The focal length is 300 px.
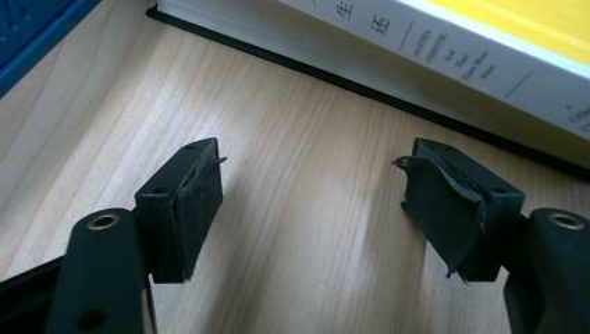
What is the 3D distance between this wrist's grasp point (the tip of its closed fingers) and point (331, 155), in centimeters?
1.1

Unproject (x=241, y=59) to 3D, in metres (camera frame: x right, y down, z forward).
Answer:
(-0.024, -0.048, 0.132)

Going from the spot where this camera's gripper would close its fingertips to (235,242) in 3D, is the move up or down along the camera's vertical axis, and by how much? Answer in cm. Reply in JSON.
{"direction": "down", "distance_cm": 2.9}

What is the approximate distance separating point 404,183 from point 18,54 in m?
0.16

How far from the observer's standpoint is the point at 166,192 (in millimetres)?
65

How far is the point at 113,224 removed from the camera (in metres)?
0.06

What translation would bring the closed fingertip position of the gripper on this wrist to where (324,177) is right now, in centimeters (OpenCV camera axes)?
(0.6, 0.8, 0.2)

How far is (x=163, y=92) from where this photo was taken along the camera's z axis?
0.406 ft

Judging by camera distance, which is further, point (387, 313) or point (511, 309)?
point (387, 313)

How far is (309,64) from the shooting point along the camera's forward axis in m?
0.13

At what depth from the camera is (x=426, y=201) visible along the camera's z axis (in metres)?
0.09

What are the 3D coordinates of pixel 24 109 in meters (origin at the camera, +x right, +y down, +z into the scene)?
(-0.107, -0.023, 0.119)

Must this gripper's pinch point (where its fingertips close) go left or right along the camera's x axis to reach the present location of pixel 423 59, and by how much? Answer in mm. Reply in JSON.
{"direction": "right", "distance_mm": 34}

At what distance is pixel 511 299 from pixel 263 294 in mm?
64

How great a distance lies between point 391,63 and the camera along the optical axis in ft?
0.38

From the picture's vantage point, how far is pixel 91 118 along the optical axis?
0.386ft

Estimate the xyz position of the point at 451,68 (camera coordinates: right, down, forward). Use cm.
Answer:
(4.7, -2.9, 9.0)

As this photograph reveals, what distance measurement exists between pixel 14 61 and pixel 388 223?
0.16m

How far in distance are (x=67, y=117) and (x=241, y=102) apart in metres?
0.07

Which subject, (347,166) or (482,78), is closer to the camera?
(482,78)

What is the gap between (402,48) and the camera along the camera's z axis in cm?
9.1

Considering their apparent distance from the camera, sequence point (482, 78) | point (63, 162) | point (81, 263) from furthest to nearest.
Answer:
point (63, 162)
point (482, 78)
point (81, 263)

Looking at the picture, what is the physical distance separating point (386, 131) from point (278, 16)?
6.2cm

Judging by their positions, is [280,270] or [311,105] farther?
[311,105]

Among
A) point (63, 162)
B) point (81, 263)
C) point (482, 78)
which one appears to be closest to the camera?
point (81, 263)

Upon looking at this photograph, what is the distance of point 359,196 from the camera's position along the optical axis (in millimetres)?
107

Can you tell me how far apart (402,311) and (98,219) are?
0.284ft
